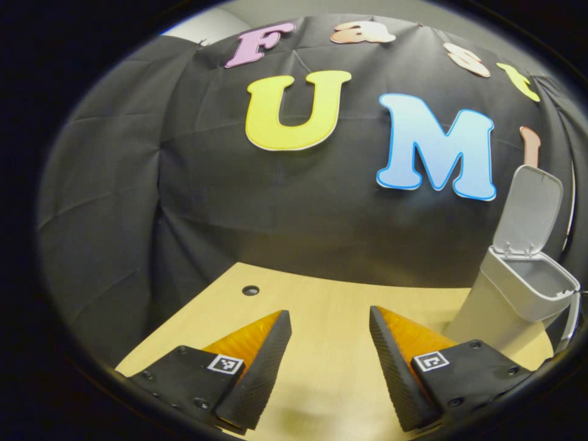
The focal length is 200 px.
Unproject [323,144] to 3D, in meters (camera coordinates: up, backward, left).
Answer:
(0.246, -0.519, -0.077)

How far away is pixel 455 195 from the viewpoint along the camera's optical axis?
0.432 m

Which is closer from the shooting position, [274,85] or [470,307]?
[470,307]

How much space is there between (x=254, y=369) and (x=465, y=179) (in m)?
0.657

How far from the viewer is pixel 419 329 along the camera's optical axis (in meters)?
0.083

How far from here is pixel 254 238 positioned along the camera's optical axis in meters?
0.675

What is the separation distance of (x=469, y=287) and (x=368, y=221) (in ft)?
1.744

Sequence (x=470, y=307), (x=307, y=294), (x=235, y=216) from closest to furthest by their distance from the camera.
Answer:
1. (x=470, y=307)
2. (x=307, y=294)
3. (x=235, y=216)

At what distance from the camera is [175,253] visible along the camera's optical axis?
84.6 cm

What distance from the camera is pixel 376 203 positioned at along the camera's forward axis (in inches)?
20.46

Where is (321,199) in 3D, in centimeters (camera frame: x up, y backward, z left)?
(6.9, -56.6, -7.8)

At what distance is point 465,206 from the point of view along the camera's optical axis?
0.428m

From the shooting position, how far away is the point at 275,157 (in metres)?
0.570

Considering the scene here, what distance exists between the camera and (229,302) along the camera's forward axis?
1.737 ft

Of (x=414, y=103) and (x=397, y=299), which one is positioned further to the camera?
(x=397, y=299)

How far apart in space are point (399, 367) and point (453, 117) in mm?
682

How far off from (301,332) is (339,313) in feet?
0.424

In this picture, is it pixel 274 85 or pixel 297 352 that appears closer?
pixel 297 352

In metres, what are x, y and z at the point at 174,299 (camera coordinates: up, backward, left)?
(-0.459, -0.839, 0.666)

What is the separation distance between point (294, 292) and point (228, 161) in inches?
21.14

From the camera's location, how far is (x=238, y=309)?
0.501m

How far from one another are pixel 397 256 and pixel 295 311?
0.365 metres

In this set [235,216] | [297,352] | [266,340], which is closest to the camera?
[266,340]
